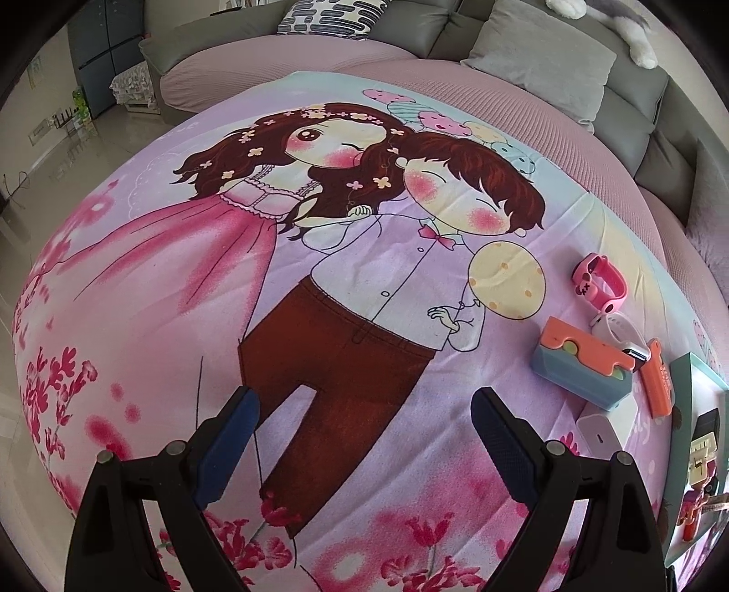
closer to camera: the spot at pixel column 269, row 99 or the spot at pixel column 193, row 268?

the spot at pixel column 193, row 268

Distance from camera to the spot at pixel column 593, row 282: does it exceed 7 centimetres? (yes/no)

yes

Find the depth of the spot at pixel column 584, row 405. (in cm) Round it. Don't use digits.

fourteen centimetres

What depth would a depth sensor at the camera report for the spot at pixel column 475, row 113? (in cm) Round it. Don't use digits.

thirty-two centimetres

Please determine how far apart the spot at pixel column 269, row 99 and the spot at pixel column 593, row 282 are. (in cm) Round it. Don't use digits.

thirty-seven centimetres

